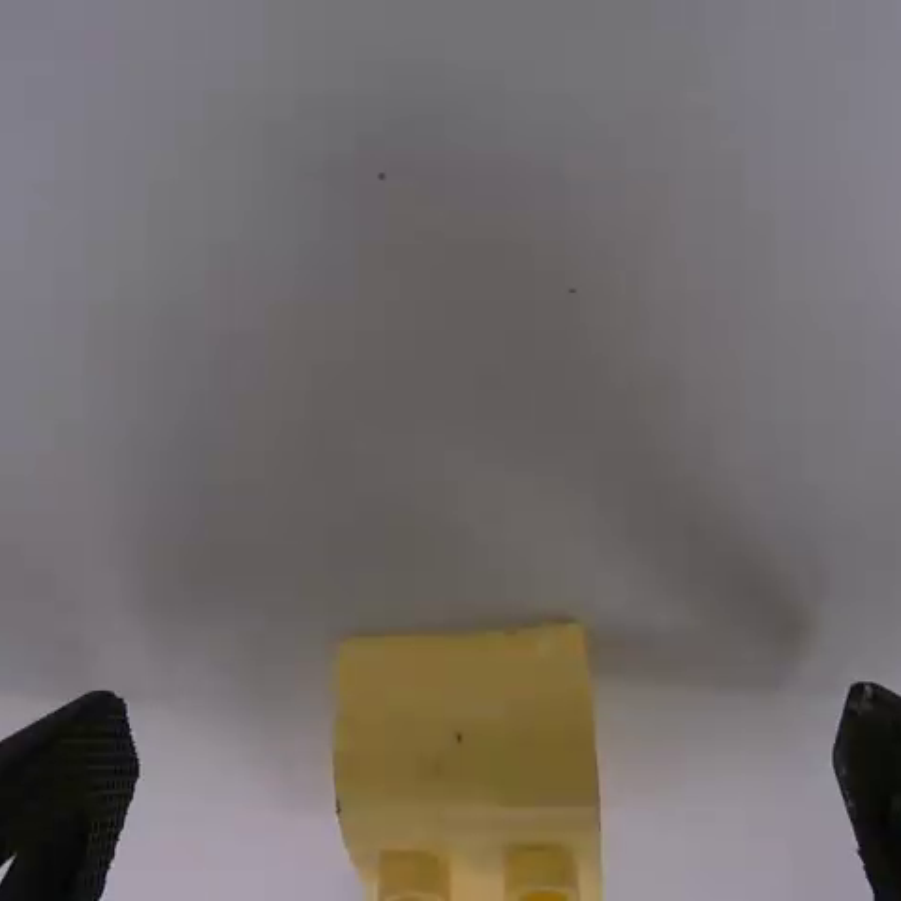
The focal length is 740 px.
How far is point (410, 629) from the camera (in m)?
0.095
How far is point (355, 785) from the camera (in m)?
0.088
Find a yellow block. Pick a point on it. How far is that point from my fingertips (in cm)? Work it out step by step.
Where the fingertips would meet: at (482, 729), depth ≈ 9.5 cm
Yellow block: at (464, 740), depth ≈ 8.8 cm
Forward = object depth − fingertip depth = 8.8 − 9.5 = -0.7 cm
Right of the fingertips ≈ -0.2 cm
Down from the fingertips ≈ -0.1 cm
Total distance = √(forward² + right² + down²) = √((-0.7)² + (-0.2)² + (-0.1)²) = 0.7 cm
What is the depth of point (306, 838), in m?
0.125
